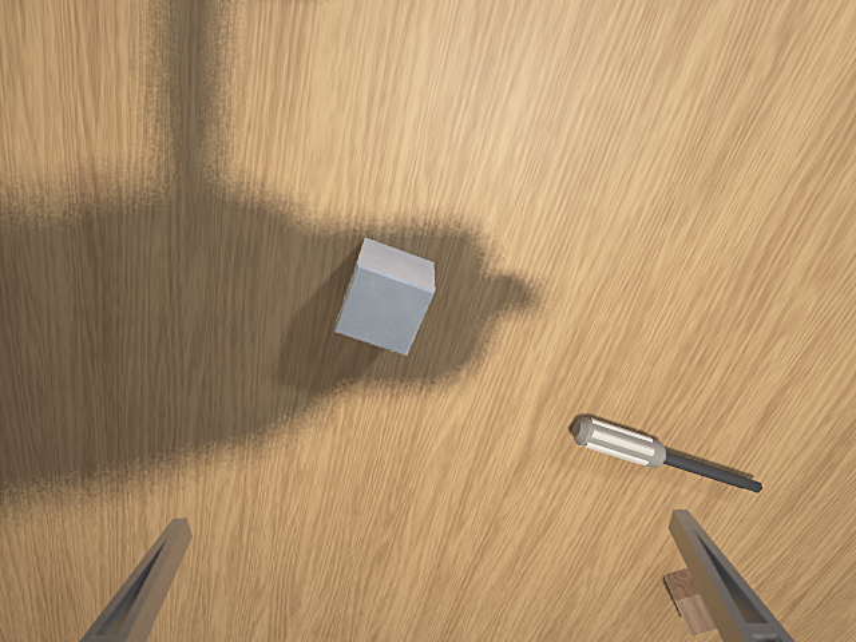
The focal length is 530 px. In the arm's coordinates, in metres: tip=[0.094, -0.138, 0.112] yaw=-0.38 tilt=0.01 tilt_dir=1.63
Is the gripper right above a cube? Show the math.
Cube: at (387, 297)
Where the gripper would land: (427, 295)
Gap right in the picture ≈ -0.017 m
Gap up in the picture ≈ -0.001 m
Picture right, in the arm's axes = (cos(yaw), sin(yaw)) = (cos(-0.38), sin(-0.38)) = (0.929, -0.371)
Picture up, in the arm's axes = (-sin(yaw), cos(yaw)) = (0.371, 0.929)
Move = gap right × picture right + gap up × picture up = -0.017 × (0.929, -0.371) + (-0.001) × (0.371, 0.929) = (-0.016, 0.005) m
New position = tip + move = (0.094, -0.138) + (-0.016, 0.005) = (0.078, -0.133) m
Length of the move = √((-0.016)² + 0.005²) = 0.017 m
Lined up (within 0.02 m)? 0.017 < 0.02, so yes
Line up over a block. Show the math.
Block: at (689, 602)
Where the gripper would land: (427, 295)
Gap right in the picture ≈ 0.154 m
Gap up in the picture ≈ -0.212 m
Picture right, in the arm's axes = (cos(yaw), sin(yaw)) = (cos(-0.38), sin(-0.38)) = (0.929, -0.371)
Picture up, in the arm's axes = (-sin(yaw), cos(yaw)) = (0.371, 0.929)
Move = gap right × picture right + gap up × picture up = 0.154 × (0.929, -0.371) + (-0.212) × (0.371, 0.929) = (0.064, -0.254) m
New position = tip + move = (0.094, -0.138) + (0.064, -0.254) = (0.158, -0.392) m
Length of the move = √(0.064² + (-0.254)²) = 0.262 m
Lined up already (within 0.02 m)? 0.262 ≥ 0.02, so no
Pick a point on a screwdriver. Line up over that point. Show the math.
Screwdriver: at (648, 452)
Where the gripper would land: (427, 295)
Gap right in the picture ≈ 0.109 m
Gap up in the picture ≈ -0.098 m
Picture right, in the arm's axes = (cos(yaw), sin(yaw)) = (cos(-0.38), sin(-0.38)) = (0.929, -0.371)
Picture up, in the arm's axes = (-sin(yaw), cos(yaw)) = (0.371, 0.929)
Move = gap right × picture right + gap up × picture up = 0.109 × (0.929, -0.371) + (-0.098) × (0.371, 0.929) = (0.065, -0.131) m
New position = tip + move = (0.094, -0.138) + (0.065, -0.131) = (0.159, -0.269) m
Length of the move = √(0.065² + (-0.131)²) = 0.146 m
Lined up already (within 0.02 m)? 0.146 ≥ 0.02, so no
